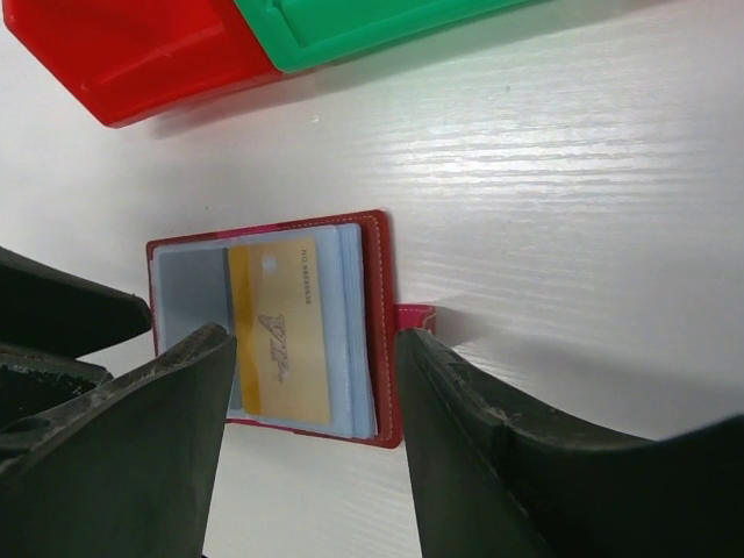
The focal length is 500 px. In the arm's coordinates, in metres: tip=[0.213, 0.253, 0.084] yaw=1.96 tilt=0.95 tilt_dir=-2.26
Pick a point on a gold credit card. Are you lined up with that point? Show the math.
Gold credit card: at (271, 266)
Where the gripper would land if lowered vertically: (415, 308)
Gap right in the image ≈ -0.069 m
Gap up in the image ≈ 0.015 m
Image right, in the arm's axes = (cos(yaw), sin(yaw)) = (cos(1.96), sin(1.96)) = (-0.379, 0.925)
Image up, in the arm's axes = (-sin(yaw), cos(yaw)) = (-0.925, -0.379)
Move = gap right × image right + gap up × image up = -0.069 × (-0.379, 0.925) + 0.015 × (-0.925, -0.379) = (0.012, -0.070) m
Goal = tip + move = (0.213, 0.253) + (0.012, -0.070) = (0.225, 0.183) m
Length of the move = √(0.012² + (-0.070)²) = 0.071 m
Lined up (within 0.02 m)? 0.071 ≥ 0.02, so no
